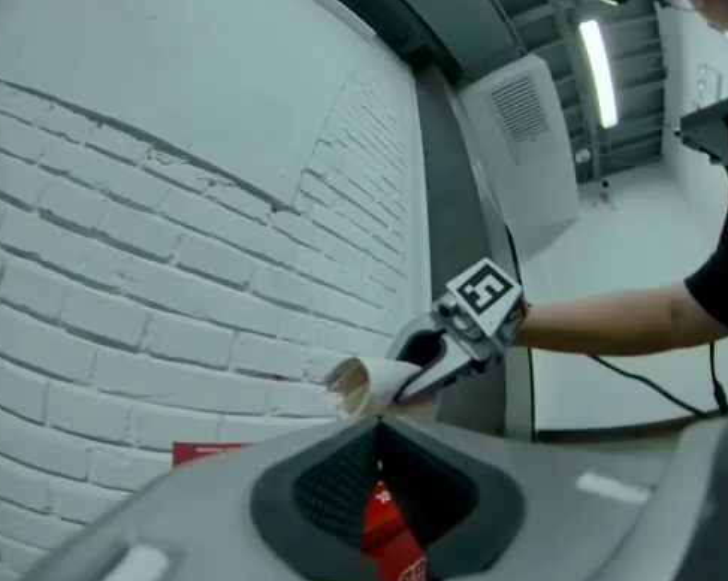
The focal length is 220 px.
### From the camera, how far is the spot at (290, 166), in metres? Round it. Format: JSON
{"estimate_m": 0.43}

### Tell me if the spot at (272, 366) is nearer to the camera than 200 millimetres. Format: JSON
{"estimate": false}

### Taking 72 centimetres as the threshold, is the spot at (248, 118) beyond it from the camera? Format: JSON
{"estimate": false}

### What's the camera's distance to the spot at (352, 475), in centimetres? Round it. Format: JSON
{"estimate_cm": 8}

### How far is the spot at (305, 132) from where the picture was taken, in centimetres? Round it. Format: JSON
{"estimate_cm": 48}

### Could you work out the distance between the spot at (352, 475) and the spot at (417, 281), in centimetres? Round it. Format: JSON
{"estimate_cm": 62}

